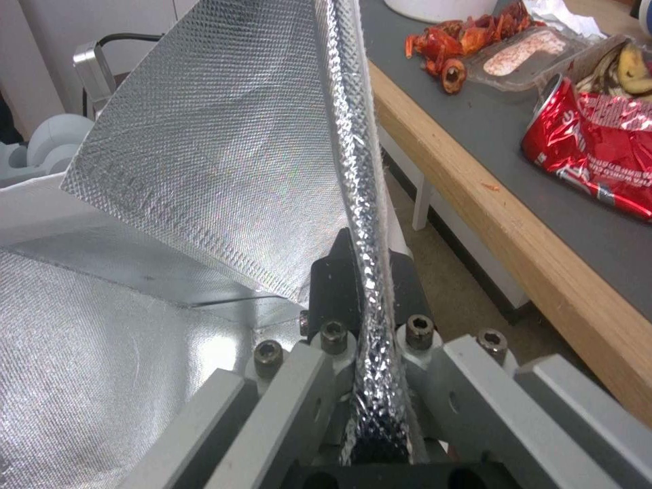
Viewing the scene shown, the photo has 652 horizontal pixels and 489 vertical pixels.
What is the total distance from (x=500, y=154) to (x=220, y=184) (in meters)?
0.24

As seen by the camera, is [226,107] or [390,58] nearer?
[226,107]

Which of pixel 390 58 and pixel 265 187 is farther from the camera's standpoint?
pixel 390 58

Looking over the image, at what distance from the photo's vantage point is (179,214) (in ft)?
0.52

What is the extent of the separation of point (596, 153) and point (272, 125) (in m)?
0.26

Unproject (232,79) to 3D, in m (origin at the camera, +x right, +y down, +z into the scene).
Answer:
(-0.041, -0.055, 0.143)

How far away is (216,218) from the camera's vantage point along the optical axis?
168mm

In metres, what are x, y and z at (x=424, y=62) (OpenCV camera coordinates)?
(0.120, -0.168, 0.400)

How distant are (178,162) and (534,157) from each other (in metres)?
0.28

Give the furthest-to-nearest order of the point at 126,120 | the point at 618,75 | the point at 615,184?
1. the point at 618,75
2. the point at 615,184
3. the point at 126,120

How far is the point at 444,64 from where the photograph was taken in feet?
1.21

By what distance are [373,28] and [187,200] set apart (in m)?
0.41

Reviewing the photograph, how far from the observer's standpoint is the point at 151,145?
5.71 inches

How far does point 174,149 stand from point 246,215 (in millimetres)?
41

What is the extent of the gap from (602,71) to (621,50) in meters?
0.04

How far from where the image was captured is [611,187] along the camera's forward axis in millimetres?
244

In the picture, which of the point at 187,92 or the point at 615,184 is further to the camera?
the point at 615,184

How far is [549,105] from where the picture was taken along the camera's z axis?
0.894 ft

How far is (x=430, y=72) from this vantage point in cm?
38.4

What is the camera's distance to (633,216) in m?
0.24

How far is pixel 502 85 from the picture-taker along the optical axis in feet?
1.16

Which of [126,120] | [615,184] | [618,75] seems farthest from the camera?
[618,75]

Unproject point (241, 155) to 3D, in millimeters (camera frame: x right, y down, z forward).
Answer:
(-41, -33, 159)
